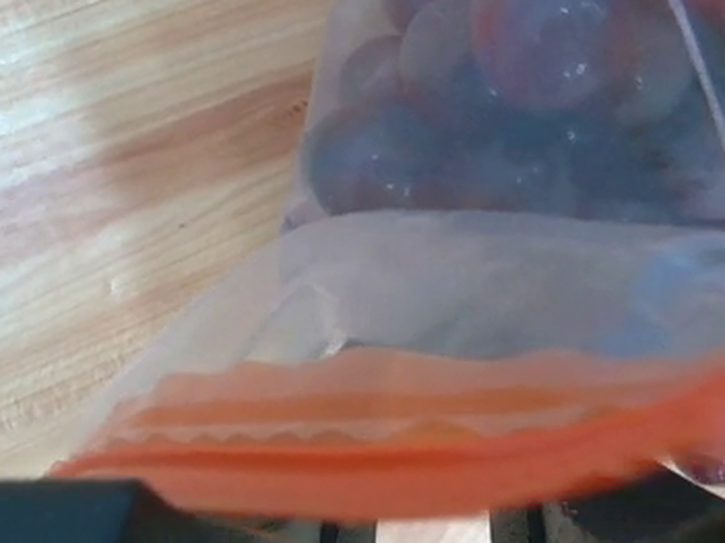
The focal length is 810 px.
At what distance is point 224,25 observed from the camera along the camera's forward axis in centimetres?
14.9

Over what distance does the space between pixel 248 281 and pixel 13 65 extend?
0.06m

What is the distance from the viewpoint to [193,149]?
0.508 feet

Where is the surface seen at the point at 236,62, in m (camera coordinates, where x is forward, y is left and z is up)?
(0.152, 0.023, 0.039)

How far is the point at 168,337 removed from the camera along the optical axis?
164 millimetres

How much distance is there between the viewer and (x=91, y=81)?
0.15 metres

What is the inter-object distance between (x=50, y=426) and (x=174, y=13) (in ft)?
0.27

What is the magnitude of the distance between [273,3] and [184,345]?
0.07 m

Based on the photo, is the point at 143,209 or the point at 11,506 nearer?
the point at 11,506

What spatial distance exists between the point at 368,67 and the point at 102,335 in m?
0.07

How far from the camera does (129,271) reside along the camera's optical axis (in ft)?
0.52

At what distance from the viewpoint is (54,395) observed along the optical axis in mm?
162

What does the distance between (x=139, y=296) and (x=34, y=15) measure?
0.177 feet

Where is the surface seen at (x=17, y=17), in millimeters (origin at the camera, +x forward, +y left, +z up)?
(141, 58, 43)

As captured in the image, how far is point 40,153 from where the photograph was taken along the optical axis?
0.15 m

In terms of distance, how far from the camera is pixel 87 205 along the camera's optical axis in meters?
0.15

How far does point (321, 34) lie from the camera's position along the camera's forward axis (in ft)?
0.51

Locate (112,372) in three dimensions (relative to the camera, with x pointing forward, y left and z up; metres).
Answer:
(0.164, 0.048, -0.020)

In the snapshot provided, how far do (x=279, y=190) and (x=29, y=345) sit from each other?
5.5cm

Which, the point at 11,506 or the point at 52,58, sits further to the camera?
the point at 52,58
